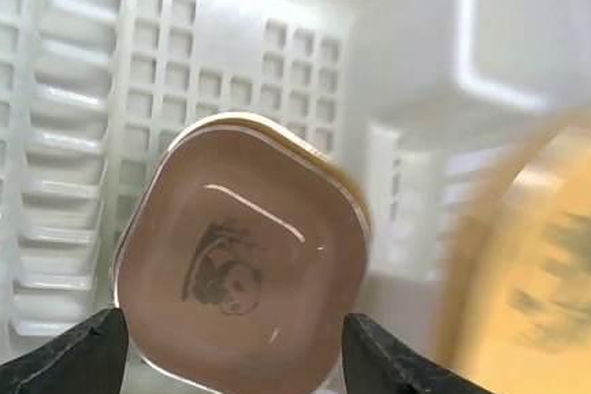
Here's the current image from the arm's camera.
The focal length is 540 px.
Check the distance from my fingertips to the white lattice plastic bin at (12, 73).
Answer:
9.3 inches
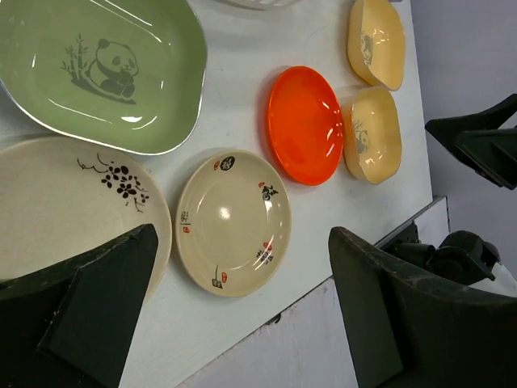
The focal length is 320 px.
Check the distance from my fingertips to the green panda plate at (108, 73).
Answer:
7.8 inches
